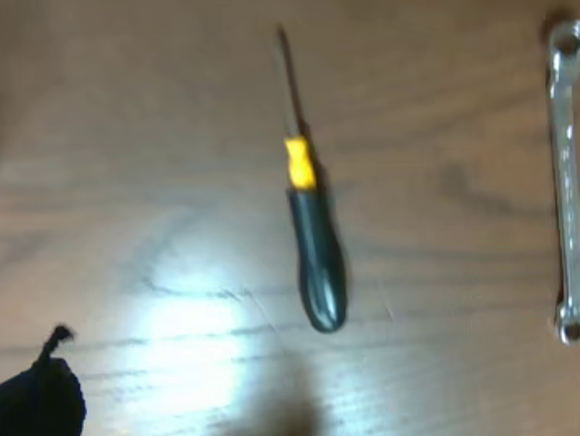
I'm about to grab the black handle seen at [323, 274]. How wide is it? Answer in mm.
Just about 23 millimetres.

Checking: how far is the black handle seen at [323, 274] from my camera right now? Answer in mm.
Looks like 263 millimetres.

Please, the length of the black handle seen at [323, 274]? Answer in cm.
Looks like 7.2 centimetres.

